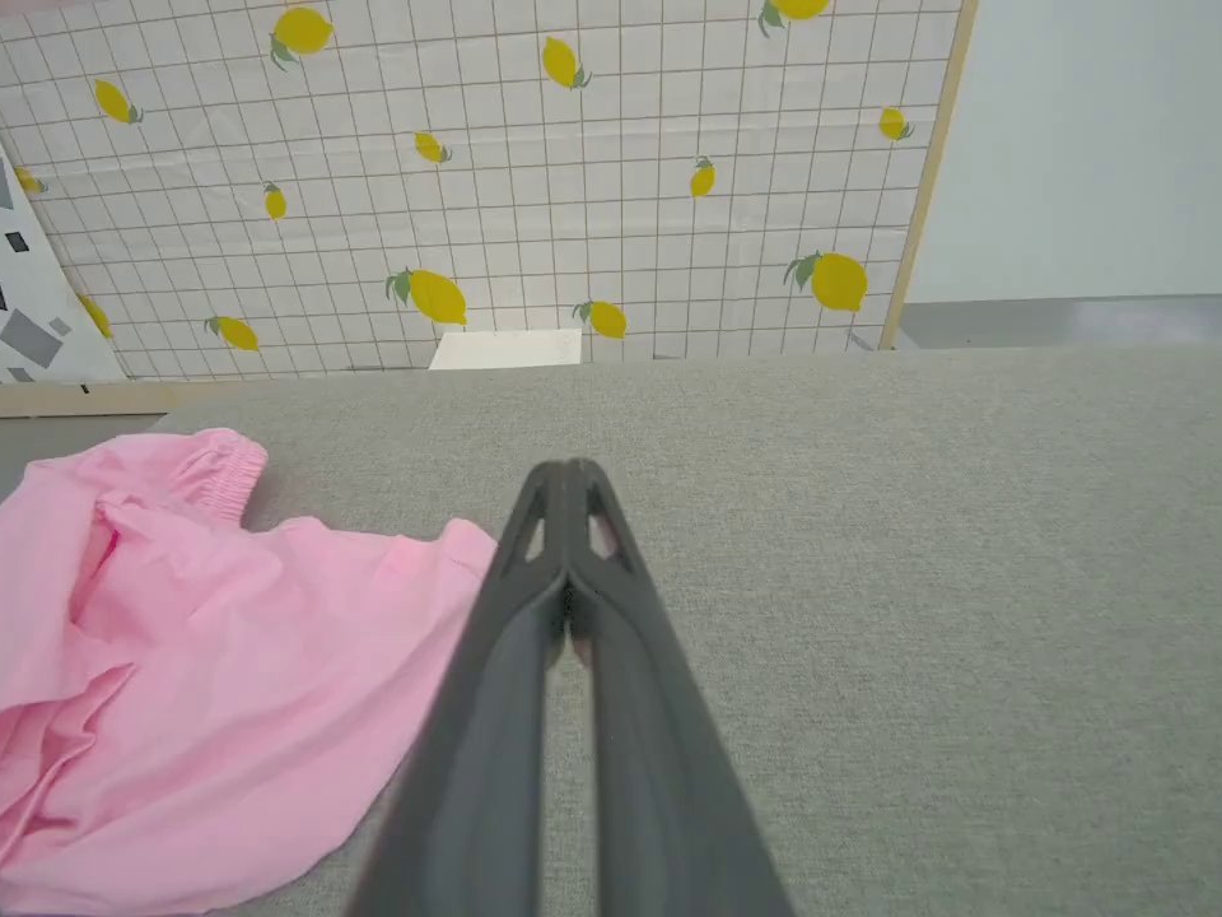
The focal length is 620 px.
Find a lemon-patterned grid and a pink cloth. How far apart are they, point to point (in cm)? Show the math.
Lemon-patterned grid: at (602, 154), depth ≈ 80.3 cm
Pink cloth: at (155, 673), depth ≈ 22.2 cm
Difference in the image plane ≈ 50.1 cm
Depth difference = 80.3 - 22.2 = 58.1 cm
Distance = √(difference in the image plane² + depth difference²) = √(50.1² + 58.1²) = 76.7 cm
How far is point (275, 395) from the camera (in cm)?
45.9
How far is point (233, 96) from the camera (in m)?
0.784
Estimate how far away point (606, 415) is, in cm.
38.3
